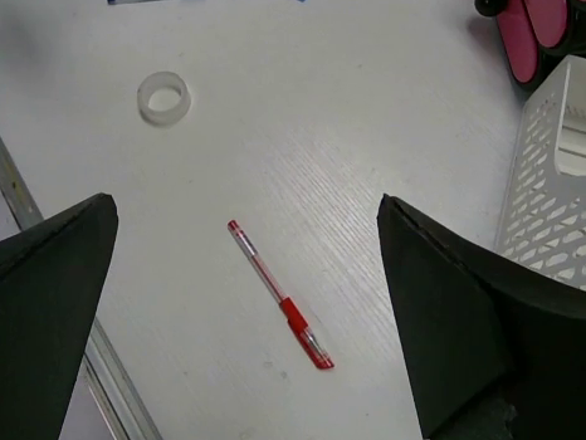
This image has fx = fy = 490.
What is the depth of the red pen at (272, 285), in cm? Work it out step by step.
Actual size ≈ 14.9 cm
Edges: (230, 221), (327, 368)
Size in the image = √((327 − 230)² + (368 − 221)²) = 176 px
Distance = focal length × actual size ÷ size in the image = 490 × 14.9 ÷ 176 = 41.5 cm
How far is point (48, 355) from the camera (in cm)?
10.5
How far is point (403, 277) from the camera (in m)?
0.129
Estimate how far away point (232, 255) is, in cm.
44.2
